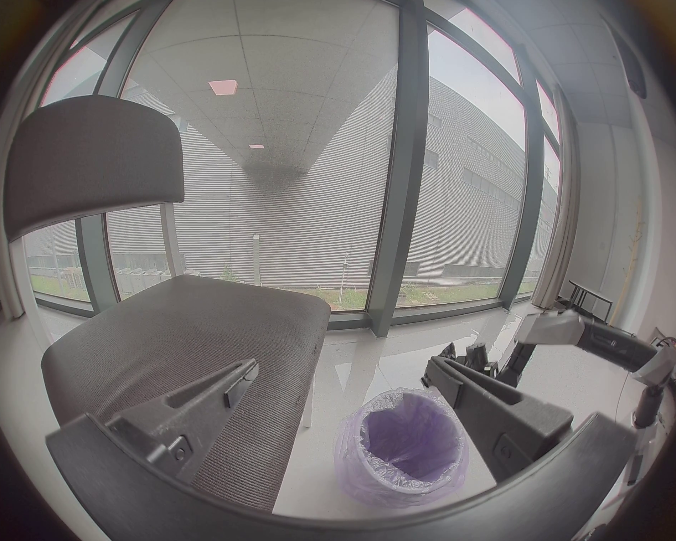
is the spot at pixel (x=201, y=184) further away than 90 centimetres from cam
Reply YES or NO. NO
